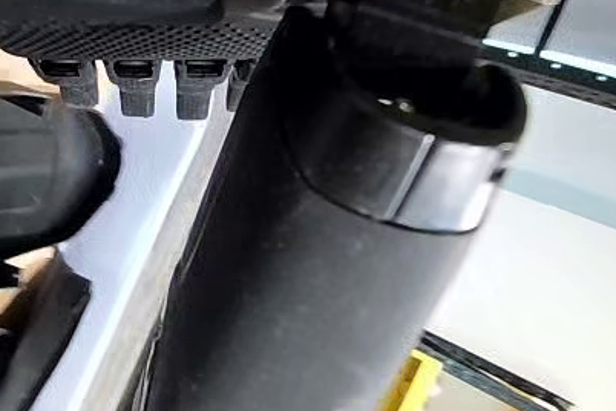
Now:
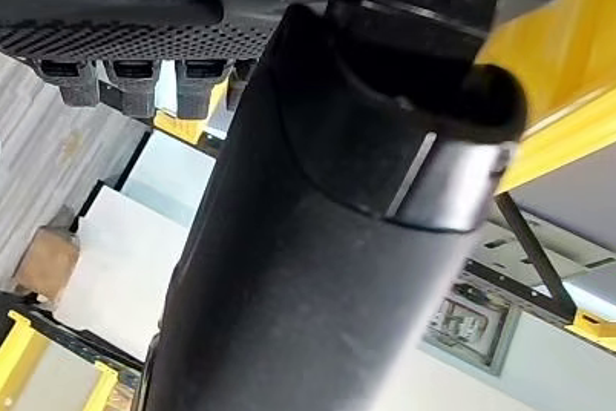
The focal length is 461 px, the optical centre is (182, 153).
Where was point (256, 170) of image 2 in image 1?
on the gripper
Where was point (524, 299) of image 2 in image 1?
out of view
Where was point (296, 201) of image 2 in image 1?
on the gripper
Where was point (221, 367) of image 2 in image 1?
on the gripper
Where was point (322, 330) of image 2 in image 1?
on the gripper
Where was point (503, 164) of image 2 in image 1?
on the gripper
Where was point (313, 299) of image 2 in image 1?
on the gripper
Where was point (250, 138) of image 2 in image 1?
on the gripper
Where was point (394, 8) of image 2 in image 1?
on the gripper
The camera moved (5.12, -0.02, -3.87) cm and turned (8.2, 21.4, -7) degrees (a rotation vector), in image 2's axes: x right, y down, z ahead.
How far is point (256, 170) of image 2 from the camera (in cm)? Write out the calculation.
Match in image 1: it moves with the camera, so can't triangulate
Estimated depth ≈ 6.5 cm
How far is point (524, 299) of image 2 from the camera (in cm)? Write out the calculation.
Match in image 1: out of view, so can't triangulate
Estimated depth ≈ 74.8 cm
